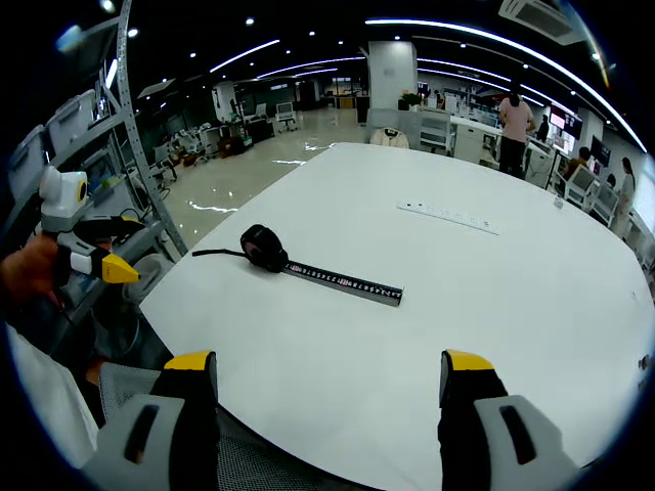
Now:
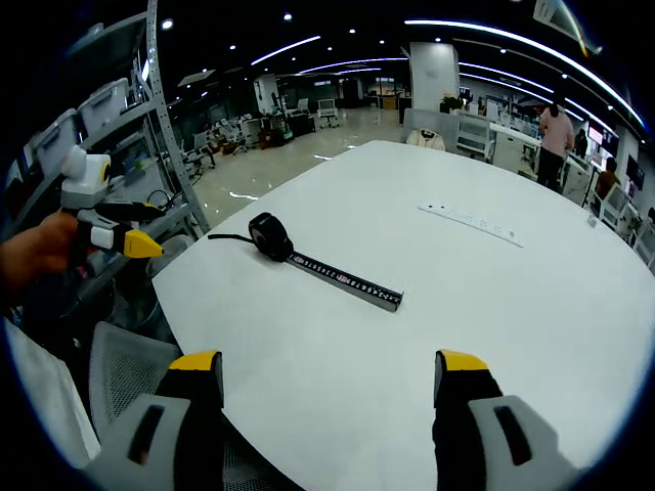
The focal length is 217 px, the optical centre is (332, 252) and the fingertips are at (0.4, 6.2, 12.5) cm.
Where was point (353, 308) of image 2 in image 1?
[357, 308]
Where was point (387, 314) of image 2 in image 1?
[391, 310]
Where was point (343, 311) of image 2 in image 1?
[347, 312]
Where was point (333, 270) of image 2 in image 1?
[333, 275]
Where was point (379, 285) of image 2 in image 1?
[380, 284]
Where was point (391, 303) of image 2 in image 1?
[394, 299]
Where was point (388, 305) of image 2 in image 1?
[391, 301]
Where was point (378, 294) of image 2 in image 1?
[380, 292]
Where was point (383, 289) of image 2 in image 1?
[384, 287]
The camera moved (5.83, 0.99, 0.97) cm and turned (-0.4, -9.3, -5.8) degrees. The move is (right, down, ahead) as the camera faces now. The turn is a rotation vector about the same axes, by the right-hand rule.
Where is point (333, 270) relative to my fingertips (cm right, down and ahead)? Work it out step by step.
Match in image 1: (333, 275)
Lens distortion: small
Without the rotation = (333, 275) rotated by (0.4, 9.3, 5.8) degrees = (366, 276)
Shift in x = 366 - 333 = 33 px
Pixels from centre = 366 - 332 = 34 px
Depth = (focal length * move right - pixels from centre * move ahead) / shift = (217 * 5.83 - 34 * 0.97) / 33 = (1265.11 - 32.98) / 33 = 1232.13 / 33 = 37.3 cm
Right of the camera = (x - centre x) * depth / focal length = (333 - 332) * 37.3 / 217 = 0.2 cm
Down from the camera = (y - centre y) * depth / focal length = (270 - 252) * 37.3 / 217 = 3.1 cm
Offset = (right, down, depth) - fingertips = (0.2, 3.1, 37.3) - (0.4, 6.2, 12.5) = (-0.2, -3.1, 24.8) cm
Is that point where the fingertips would close? no
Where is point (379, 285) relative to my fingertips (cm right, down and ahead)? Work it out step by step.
Match in image 1: (380, 284)
Lens distortion: small
Without the rotation = (380, 284) rotated by (0.4, 9.3, 5.8) degrees = (415, 291)
Shift in x = 415 - 379 = 36 px
Pixels from centre = 415 - 332 = 83 px
Depth = (focal length * move right - pixels from centre * move ahead) / shift = (217 * 5.83 - 83 * 0.97) / 36 = (1265.11 - 80.51) / 36 = 1184.6 / 36 = 32.9 cm
Right of the camera: about 7.4 cm
Down from the camera: about 5.3 cm
Offset = (right, down, depth) - fingertips = (7.4, 5.3, 32.9) - (0.4, 6.2, 12.5) = (7.0, -0.9, 20.4) cm
Is that point where the fingertips would close? no
